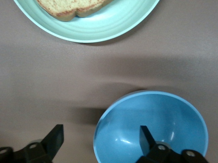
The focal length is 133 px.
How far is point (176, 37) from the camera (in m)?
0.18
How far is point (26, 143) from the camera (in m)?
0.23
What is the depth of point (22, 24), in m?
0.19
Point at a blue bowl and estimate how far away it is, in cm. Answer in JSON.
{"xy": [160, 118], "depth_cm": 20.1}
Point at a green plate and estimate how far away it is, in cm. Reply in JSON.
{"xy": [112, 27], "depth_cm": 17.0}
